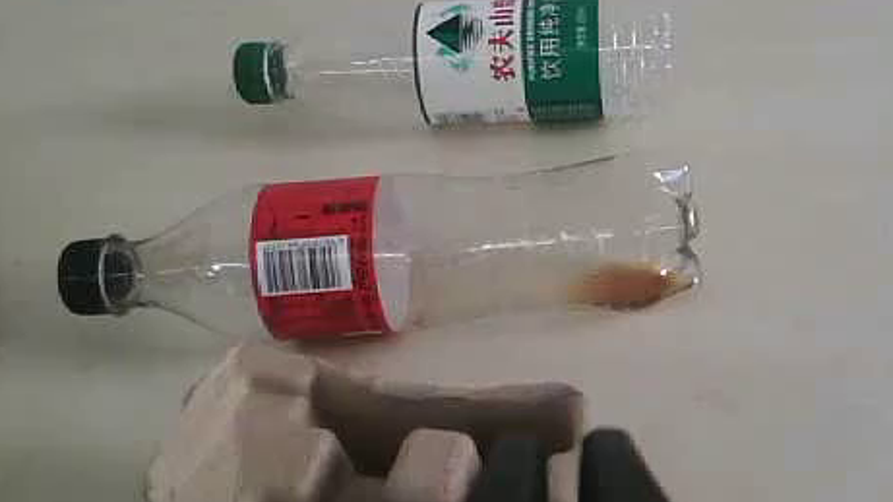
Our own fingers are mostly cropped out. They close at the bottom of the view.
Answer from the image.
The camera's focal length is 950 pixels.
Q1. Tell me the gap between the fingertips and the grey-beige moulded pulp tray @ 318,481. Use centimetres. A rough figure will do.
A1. 18 cm

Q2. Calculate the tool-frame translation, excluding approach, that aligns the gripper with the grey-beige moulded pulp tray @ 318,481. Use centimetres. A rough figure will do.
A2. left: 7 cm; down: 9 cm

